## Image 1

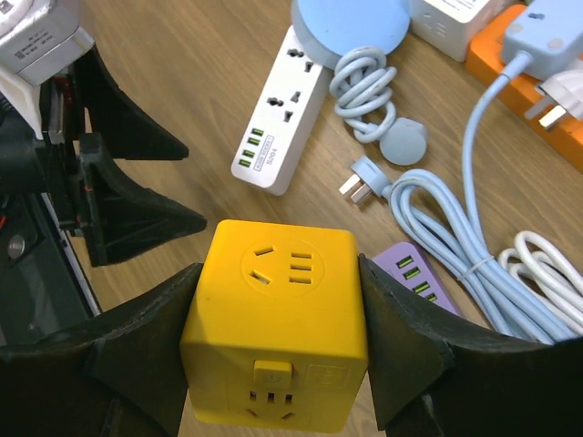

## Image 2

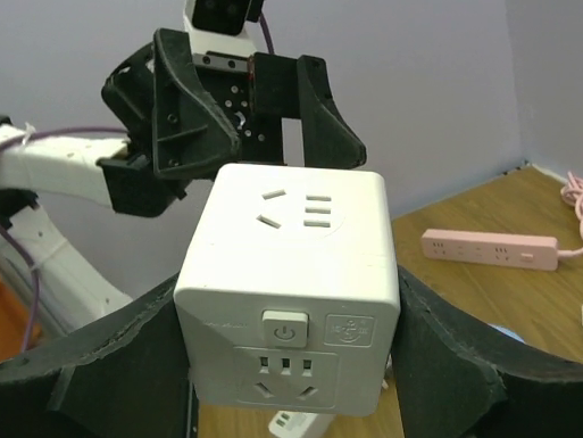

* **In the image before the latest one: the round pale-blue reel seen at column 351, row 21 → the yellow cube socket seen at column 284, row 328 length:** 28.4 cm
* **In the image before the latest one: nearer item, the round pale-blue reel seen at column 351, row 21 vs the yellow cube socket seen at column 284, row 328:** The yellow cube socket
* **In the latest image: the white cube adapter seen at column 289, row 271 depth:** 11.7 cm
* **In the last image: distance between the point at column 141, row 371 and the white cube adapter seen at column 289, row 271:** 4.2 cm
